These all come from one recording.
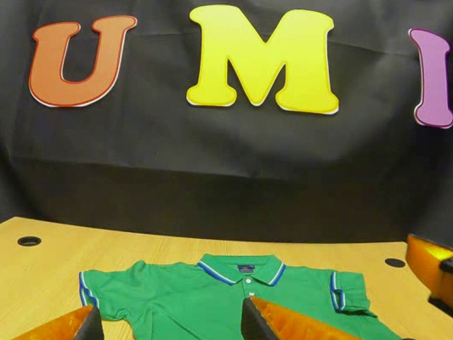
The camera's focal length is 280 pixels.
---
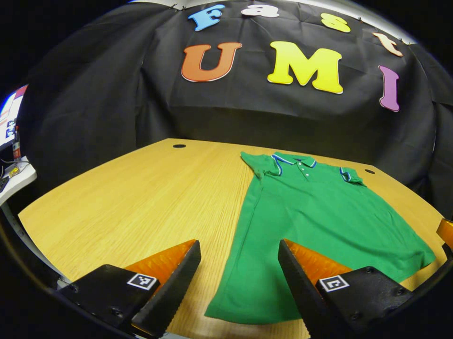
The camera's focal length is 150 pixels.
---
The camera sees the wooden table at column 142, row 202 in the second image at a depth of 27.0 cm.
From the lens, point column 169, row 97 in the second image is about 67.3 cm away.
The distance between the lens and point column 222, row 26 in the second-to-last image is 58.2 cm.
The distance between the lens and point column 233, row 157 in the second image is 51.9 cm.
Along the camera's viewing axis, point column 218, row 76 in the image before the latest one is 59.5 cm out.
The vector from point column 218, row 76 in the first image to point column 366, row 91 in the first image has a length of 37.3 cm.
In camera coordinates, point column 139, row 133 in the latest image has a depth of 74.9 cm.
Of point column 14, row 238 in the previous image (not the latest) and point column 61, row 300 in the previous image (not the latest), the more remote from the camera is point column 14, row 238 in the previous image (not the latest).
